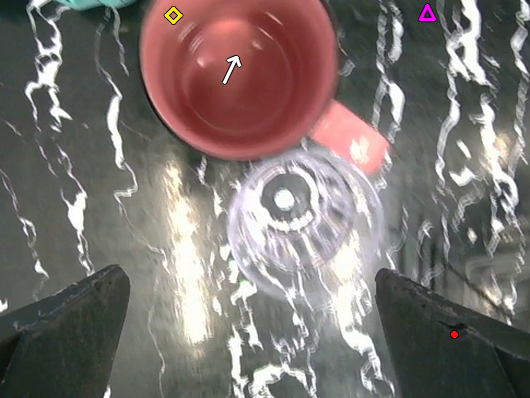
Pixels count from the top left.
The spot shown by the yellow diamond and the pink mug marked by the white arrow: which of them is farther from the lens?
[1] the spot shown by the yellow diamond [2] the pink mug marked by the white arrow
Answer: [2] the pink mug marked by the white arrow
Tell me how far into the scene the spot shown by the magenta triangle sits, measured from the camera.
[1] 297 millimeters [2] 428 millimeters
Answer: [1] 297 millimeters
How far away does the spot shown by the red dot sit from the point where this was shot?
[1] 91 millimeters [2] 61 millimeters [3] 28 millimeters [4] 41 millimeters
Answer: [1] 91 millimeters
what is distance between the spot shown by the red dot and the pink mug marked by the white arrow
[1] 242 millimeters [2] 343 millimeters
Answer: [1] 242 millimeters
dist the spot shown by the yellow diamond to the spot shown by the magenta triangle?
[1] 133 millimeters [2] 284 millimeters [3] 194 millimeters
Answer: [3] 194 millimeters
